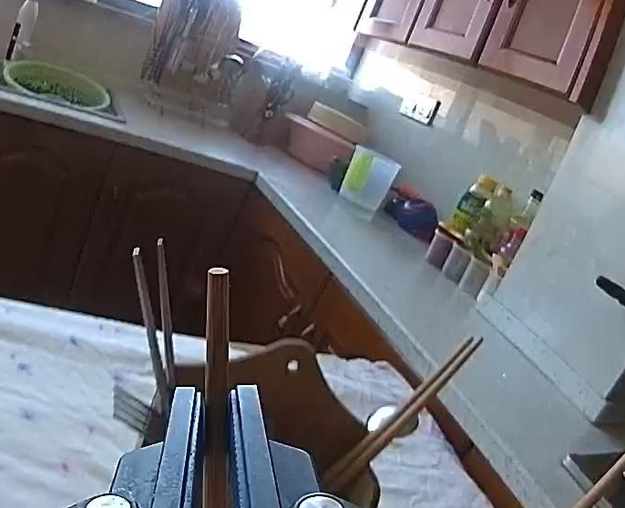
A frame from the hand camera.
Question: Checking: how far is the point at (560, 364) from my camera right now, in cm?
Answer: 92.9

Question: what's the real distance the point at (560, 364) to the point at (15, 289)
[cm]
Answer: 124.7

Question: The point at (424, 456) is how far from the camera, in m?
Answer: 0.635

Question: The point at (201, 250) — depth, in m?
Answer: 1.443

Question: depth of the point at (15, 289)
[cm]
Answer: 127.5

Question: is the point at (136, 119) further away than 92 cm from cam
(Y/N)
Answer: Y

